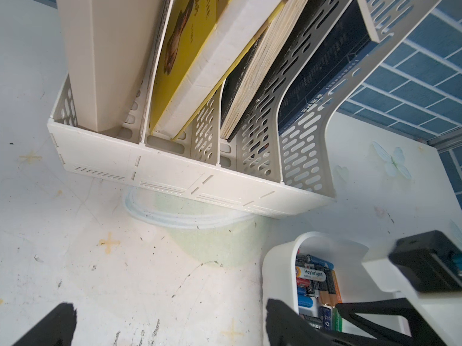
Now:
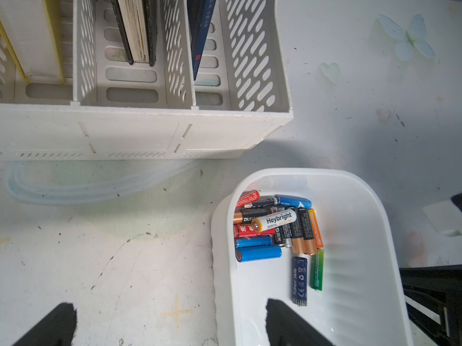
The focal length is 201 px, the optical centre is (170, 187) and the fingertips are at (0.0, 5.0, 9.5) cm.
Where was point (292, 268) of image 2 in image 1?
[319, 315]
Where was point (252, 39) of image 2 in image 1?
[303, 144]
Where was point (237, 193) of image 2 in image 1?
[297, 244]
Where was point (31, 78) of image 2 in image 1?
[154, 133]
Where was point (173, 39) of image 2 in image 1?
[253, 132]
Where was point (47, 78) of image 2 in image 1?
[165, 135]
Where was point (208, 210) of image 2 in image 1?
[259, 254]
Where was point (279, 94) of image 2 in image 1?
[325, 184]
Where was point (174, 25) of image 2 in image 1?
[258, 125]
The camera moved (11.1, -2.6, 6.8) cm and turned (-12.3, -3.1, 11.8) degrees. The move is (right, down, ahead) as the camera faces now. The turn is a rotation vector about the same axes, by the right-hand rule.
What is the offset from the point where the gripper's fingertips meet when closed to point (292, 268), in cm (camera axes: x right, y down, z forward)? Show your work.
In image 1: (319, 315)
Lens distortion: small
With the camera's turn undone = (319, 315) rotated by (12.3, 3.1, -11.8) degrees = (340, 234)
Parallax in x = 340 − 292 = 48 px
Pixels from centre = 340 − 170 = 170 px
Depth = (focal length × move right − pixels from centre × move ahead) ÷ parallax = (201 × 11.1 − 170 × 6.8) ÷ 48 = (2231.1 − 1156) ÷ 48 = 1075.1 ÷ 48 = 22.4 cm
Right of the camera ≈ 13.7 cm
Down from the camera ≈ 8.3 cm
From the fingertips = (right, down, depth) − fingertips = (13.7, 8.3, 22.4) − (0.0, 5.0, 9.5) = (13.7, 3.3, 12.9) cm
Between the fingers? no
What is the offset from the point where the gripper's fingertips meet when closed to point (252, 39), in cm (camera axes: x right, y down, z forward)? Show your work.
In image 1: (303, 144)
Lens distortion: small
With the camera's turn undone = (303, 144) rotated by (12.3, 3.1, -11.8) degrees = (314, 61)
Parallax in x = 314 − 252 = 62 px
Pixels from centre = 314 − 170 = 144 px
Depth = (focal length × move right − pixels from centre × move ahead) ÷ parallax = (201 × 11.1 − 144 × 6.8) ÷ 62 = (2231.1 − 979.2) ÷ 62 = 1251.9 ÷ 62 = 20.2 cm
Right of the camera ≈ 8.2 cm
Down from the camera ≈ -14.1 cm
From the fingertips = (right, down, depth) − fingertips = (8.2, -14.1, 20.2) − (0.0, 5.0, 9.5) = (8.2, -19.1, 10.7) cm
Between the fingers? no
